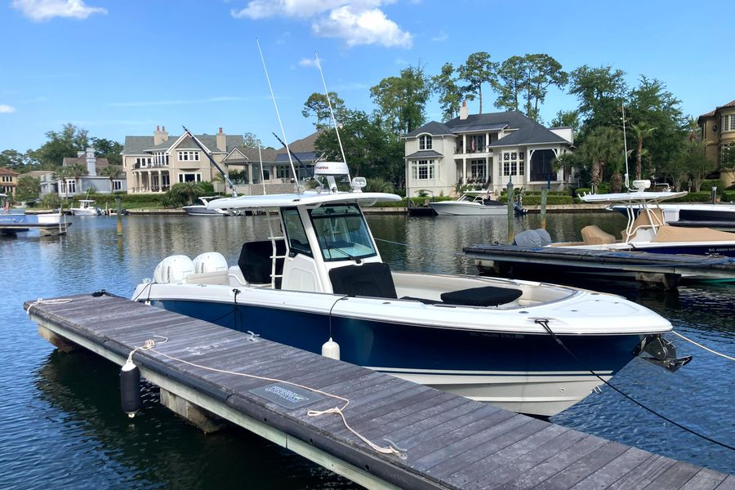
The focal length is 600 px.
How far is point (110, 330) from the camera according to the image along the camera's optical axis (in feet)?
29.4

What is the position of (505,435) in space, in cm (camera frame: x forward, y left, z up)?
(494, -114, -157)

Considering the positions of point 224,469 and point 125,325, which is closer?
point 224,469

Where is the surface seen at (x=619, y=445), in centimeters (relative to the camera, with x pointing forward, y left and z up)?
(478, -201, -160)

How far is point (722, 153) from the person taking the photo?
5575 cm

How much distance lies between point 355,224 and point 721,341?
24.7 feet

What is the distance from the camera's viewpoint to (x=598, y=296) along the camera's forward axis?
7.64 m

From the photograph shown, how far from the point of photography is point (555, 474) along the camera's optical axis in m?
4.30

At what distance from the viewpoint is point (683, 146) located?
5659 cm

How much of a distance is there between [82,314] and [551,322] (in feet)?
25.6

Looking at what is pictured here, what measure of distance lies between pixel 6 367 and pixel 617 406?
10311 millimetres

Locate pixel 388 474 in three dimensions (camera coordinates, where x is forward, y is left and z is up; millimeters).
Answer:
(4477, -156, -1714)

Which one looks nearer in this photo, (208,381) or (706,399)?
(208,381)

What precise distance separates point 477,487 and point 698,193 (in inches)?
2001

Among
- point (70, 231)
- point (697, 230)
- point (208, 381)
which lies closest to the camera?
point (208, 381)

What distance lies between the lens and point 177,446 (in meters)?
7.23

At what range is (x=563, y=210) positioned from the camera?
5119cm

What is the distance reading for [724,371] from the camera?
9398mm

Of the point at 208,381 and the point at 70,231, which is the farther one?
the point at 70,231

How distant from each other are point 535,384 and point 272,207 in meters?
4.61

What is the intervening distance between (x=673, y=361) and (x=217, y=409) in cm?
505

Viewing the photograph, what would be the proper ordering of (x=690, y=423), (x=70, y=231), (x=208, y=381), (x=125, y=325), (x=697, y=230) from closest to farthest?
(x=208, y=381) < (x=690, y=423) < (x=125, y=325) < (x=697, y=230) < (x=70, y=231)

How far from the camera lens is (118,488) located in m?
6.40
